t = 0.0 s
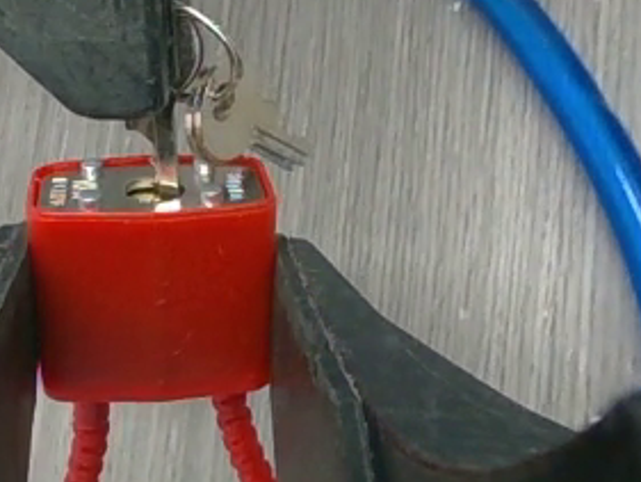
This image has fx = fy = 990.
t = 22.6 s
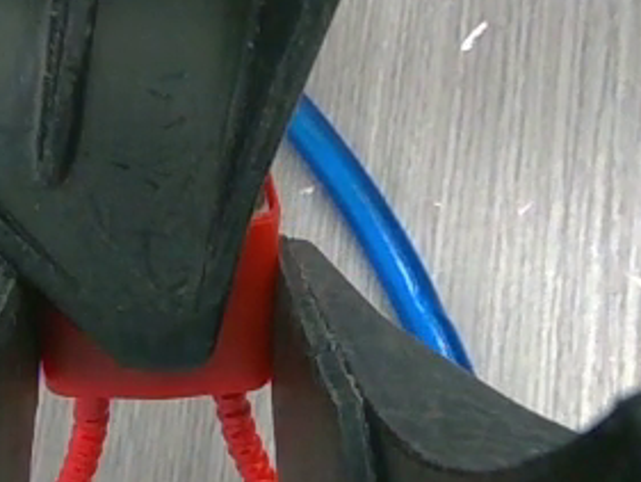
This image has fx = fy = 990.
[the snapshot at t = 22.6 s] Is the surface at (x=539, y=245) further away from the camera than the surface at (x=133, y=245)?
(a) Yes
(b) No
a
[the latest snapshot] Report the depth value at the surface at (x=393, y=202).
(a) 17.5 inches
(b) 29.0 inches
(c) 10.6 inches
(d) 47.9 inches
c
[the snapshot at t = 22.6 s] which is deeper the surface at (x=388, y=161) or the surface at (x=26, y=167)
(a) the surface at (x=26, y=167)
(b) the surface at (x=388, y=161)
b
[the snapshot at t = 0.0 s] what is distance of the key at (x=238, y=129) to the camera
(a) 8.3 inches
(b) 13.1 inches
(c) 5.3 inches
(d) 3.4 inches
c
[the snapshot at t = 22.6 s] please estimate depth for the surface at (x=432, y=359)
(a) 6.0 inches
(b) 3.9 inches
b
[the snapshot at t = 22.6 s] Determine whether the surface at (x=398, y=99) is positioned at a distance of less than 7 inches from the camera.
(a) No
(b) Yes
a
